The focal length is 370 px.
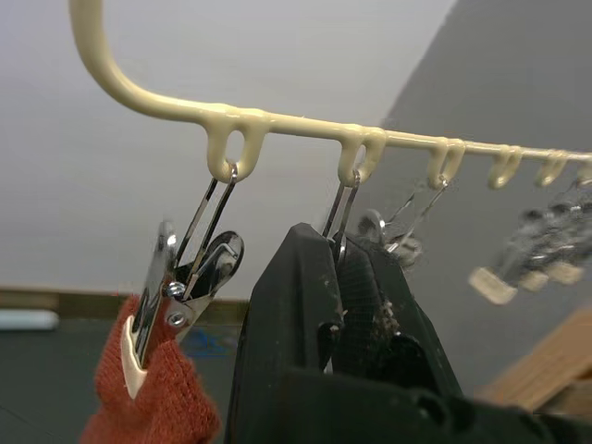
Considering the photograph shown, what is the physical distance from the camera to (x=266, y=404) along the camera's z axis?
0.06m

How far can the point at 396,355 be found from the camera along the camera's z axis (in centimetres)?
6.4

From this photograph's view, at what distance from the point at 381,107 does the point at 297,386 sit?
33.88 inches

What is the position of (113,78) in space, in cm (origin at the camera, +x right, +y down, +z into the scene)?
(-4.0, -3.2, 8.0)

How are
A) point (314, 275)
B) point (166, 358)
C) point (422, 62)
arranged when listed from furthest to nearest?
1. point (422, 62)
2. point (166, 358)
3. point (314, 275)

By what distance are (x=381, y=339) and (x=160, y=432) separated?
67mm

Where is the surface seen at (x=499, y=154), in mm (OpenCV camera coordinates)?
(88, -29, 153)

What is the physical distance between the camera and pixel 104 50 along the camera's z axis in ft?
0.24

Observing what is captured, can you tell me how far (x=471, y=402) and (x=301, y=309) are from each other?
0.101ft

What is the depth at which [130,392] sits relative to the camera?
105mm

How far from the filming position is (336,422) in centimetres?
4.8

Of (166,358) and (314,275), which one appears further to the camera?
(166,358)

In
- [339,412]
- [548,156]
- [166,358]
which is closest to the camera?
[339,412]

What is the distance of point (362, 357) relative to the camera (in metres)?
0.07

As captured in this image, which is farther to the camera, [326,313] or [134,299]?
[134,299]

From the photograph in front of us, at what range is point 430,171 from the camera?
163 mm

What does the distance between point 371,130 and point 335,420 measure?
8.5cm

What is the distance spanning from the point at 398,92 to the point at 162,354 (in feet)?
2.77

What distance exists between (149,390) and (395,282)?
76mm

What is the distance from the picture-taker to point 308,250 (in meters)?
0.08

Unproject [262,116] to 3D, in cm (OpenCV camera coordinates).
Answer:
(-0.8, -2.8, 9.5)

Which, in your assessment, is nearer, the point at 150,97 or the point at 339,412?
the point at 339,412

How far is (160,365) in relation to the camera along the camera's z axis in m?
0.10
